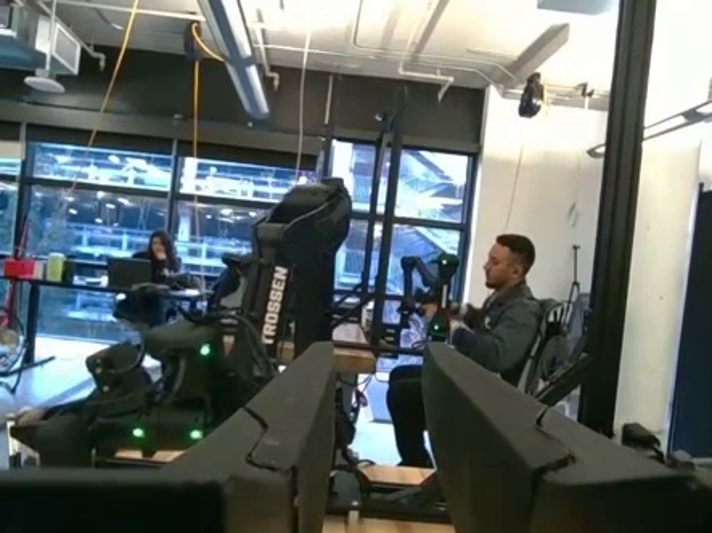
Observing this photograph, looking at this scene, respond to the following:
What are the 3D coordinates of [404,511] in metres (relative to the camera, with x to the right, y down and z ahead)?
(0.062, 0.319, 0.670)

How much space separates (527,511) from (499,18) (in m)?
4.137

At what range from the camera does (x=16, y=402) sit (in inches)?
128.56

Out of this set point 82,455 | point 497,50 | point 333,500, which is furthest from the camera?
point 497,50

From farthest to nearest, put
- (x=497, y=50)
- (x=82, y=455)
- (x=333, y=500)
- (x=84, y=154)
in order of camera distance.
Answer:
1. (x=84, y=154)
2. (x=497, y=50)
3. (x=333, y=500)
4. (x=82, y=455)

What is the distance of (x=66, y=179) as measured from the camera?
173.67 inches

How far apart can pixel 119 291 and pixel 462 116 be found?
322.5 centimetres

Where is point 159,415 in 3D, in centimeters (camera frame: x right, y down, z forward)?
(-19.6, 14.9, 50.7)

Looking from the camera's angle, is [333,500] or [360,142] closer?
[333,500]

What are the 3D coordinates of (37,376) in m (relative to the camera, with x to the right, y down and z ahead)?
(-2.395, 0.829, 3.774)

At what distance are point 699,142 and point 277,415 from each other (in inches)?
174.98

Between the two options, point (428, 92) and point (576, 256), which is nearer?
point (576, 256)

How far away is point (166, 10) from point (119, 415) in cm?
421.3

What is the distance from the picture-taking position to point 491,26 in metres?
3.792

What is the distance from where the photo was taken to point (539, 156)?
4.354 m

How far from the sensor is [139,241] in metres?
4.398

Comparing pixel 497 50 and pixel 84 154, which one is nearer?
pixel 497 50

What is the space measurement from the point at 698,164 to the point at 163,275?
3.974 metres

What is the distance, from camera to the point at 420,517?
0.670m

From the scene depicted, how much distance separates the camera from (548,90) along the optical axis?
438.8 centimetres

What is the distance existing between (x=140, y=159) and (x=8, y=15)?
1366mm

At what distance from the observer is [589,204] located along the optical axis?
4.268m

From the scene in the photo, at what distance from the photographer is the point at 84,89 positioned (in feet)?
14.571
